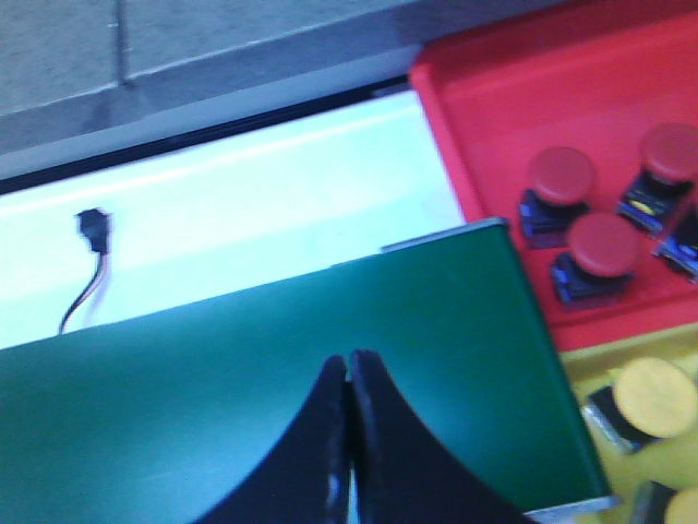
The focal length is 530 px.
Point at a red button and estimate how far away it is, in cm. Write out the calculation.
Location: (604, 242)
Endpoints: (604, 213), (604, 276)
Size in pixels = 276 − 213 = 63 px
True size ≈ 3.5 cm
Depth = focal length × true size / size in pixels = 530 × 3.5 / 63 = 29.4 cm
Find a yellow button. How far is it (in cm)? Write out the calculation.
Location: (656, 395)
Endpoints: (637, 427), (677, 367)
Size in pixels = √((677 − 637)² + (427 − 367)²) = 72 px
True size ≈ 3.5 cm
Depth = focal length × true size / size in pixels = 530 × 3.5 / 72 = 25.8 cm
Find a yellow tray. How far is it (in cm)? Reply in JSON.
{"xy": [668, 463], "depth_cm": 30.5}
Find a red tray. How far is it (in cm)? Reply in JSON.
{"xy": [582, 75], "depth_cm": 41.8}
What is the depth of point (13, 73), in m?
0.40
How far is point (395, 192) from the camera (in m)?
0.41
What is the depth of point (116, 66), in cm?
38.1
